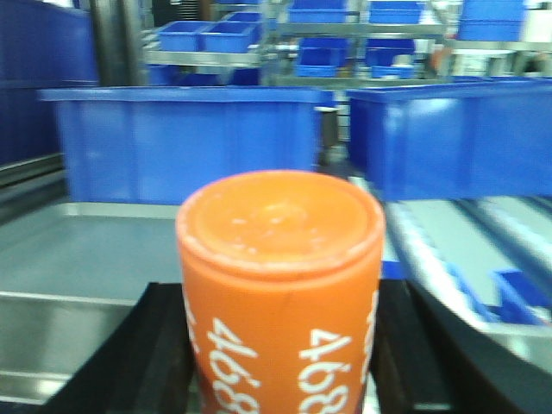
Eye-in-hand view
What distance separates the orange capacitor at x=279, y=285 from the camera? No need to be exact. Answer: about 3 inches
If you stretched a string from point x=258, y=235 straight to point x=120, y=277, how long would it be? No need to be exact. Answer: about 14 inches
distance camera point x=548, y=192
No need to be exact. Answer: about 26 inches
Is point x=410, y=368 less than 4.4 inches out from the lens? (yes/no) Answer: yes
Is point x=79, y=148 nearer the camera than point x=120, y=277, or is it the reverse? Answer: point x=120, y=277
Report the point-to-point distance between point x=4, y=51 and the orange capacitor at x=279, y=285. No need to be exact. Answer: about 37 inches
Figure out whether point x=119, y=260 or point x=258, y=235 is nearer the camera. Answer: point x=258, y=235
